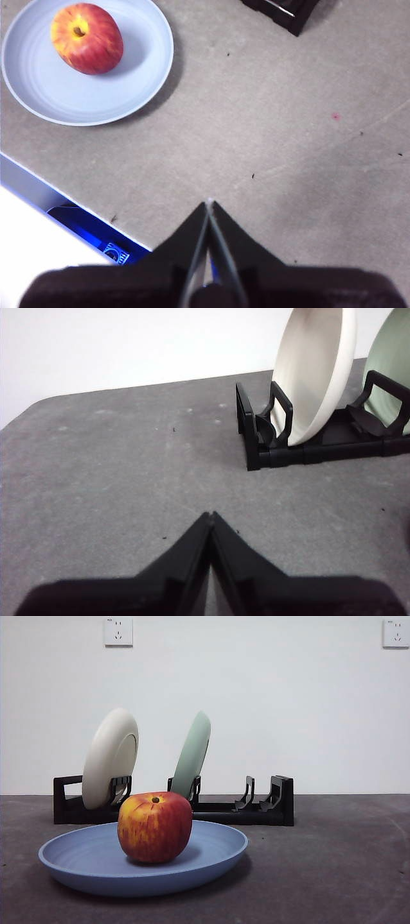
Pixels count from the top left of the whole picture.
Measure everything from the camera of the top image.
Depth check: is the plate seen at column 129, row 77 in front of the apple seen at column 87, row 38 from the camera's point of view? no
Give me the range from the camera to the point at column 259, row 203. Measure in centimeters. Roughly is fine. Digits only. 33
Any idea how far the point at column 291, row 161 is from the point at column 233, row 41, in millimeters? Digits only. 178
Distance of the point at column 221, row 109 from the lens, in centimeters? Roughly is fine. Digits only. 36
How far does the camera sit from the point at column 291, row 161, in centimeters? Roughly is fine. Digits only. 35
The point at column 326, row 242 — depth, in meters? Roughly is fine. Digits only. 0.32
